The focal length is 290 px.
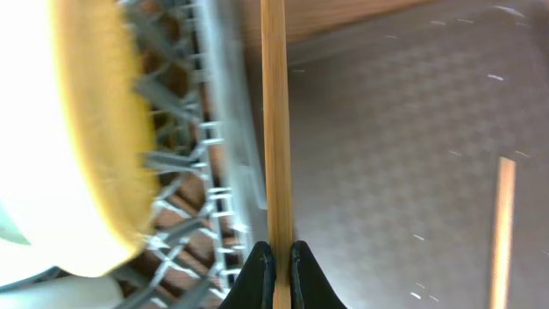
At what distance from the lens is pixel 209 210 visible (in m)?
0.26

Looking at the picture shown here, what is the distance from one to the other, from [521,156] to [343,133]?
0.17m

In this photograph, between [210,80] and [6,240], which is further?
[210,80]

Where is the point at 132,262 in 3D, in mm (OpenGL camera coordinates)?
(-134, -101, -268)

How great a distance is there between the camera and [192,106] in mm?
266

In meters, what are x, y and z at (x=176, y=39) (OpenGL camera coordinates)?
(-0.093, 0.109, -0.271)

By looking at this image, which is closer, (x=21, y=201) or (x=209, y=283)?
(x=21, y=201)

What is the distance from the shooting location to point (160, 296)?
10.05 inches

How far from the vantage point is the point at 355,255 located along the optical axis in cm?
26.1

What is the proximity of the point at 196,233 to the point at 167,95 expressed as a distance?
0.13 metres

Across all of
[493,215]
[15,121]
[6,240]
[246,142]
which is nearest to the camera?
[15,121]

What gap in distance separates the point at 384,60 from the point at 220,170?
0.626ft

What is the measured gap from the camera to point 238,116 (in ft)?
0.74

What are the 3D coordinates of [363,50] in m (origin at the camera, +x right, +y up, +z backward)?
(0.087, 0.102, -0.278)

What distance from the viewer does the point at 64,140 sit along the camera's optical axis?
0.435 feet

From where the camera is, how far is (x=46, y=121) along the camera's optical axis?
0.428ft

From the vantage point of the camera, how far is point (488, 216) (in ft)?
0.85

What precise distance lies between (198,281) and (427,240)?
21.0 centimetres

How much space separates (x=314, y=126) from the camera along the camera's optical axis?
0.27 meters

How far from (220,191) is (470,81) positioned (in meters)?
0.26

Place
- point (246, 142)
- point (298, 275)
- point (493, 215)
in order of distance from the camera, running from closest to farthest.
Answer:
point (298, 275) < point (246, 142) < point (493, 215)

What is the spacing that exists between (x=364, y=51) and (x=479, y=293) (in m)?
0.25

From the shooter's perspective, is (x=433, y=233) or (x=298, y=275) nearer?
(x=298, y=275)
